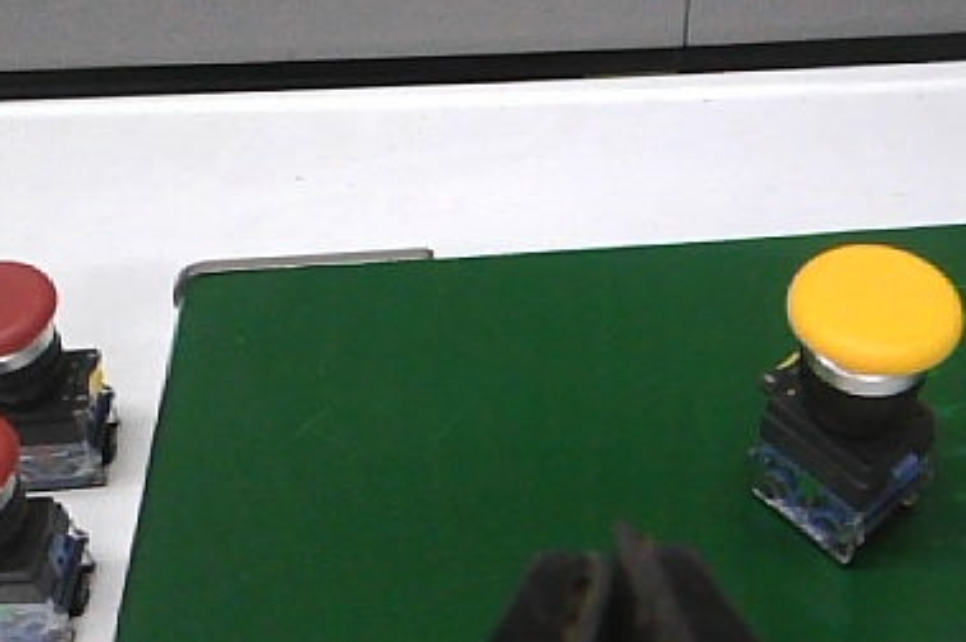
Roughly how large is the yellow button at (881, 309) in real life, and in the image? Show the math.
True size ≈ 3.8 cm
Opposite edges: (788, 309), (962, 309)
Size in the image = 962 − 788 = 174 px
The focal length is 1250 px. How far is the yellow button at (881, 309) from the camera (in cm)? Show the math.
Distance = focal length × true size / size in the image = 1250 × 3.8 / 174 = 27.3 cm
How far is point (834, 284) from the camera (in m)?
0.282
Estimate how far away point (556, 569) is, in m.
0.110
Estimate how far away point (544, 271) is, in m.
0.387
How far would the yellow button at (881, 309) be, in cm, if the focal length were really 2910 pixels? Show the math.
Distance = focal length × true size / size in the image = 2910 × 3.8 / 174 = 63.6 cm
